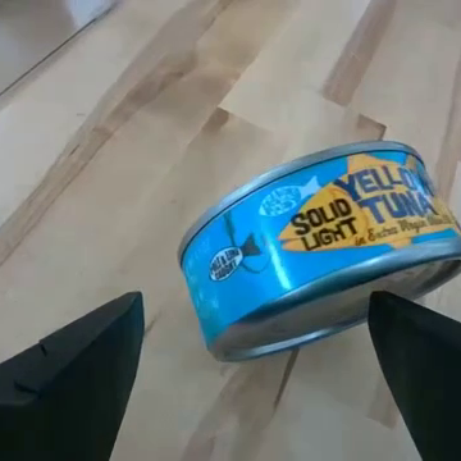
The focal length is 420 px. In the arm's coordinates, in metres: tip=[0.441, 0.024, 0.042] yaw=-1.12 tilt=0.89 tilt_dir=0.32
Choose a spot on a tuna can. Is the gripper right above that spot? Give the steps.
Tuna can: pixel (337, 229)
Going straight down, the gripper lands at: (260, 306)
Gap right in the picture: about 0.013 m
Gap up in the picture: about 0.010 m
Picture right, in the arm's axes = (cos(yaw), sin(yaw)) = (cos(-1.12), sin(-1.12)) = (0.436, -0.900)
Picture up, in the arm's axes = (-sin(yaw), cos(yaw)) = (0.900, 0.436)
Move = gap right * picture right + gap up * picture up = 0.013 * (0.436, -0.900) + 0.010 * (0.900, 0.436) = (0.015, -0.007) m
Target = tip + move = (0.441, 0.024) + (0.015, -0.007) = (0.456, 0.017) m
Distance to move = sqrt(0.015^2 + (-0.007)^2) = 0.017 m
Lined up (within 0.02 m)? 0.017 < 0.02, so yes
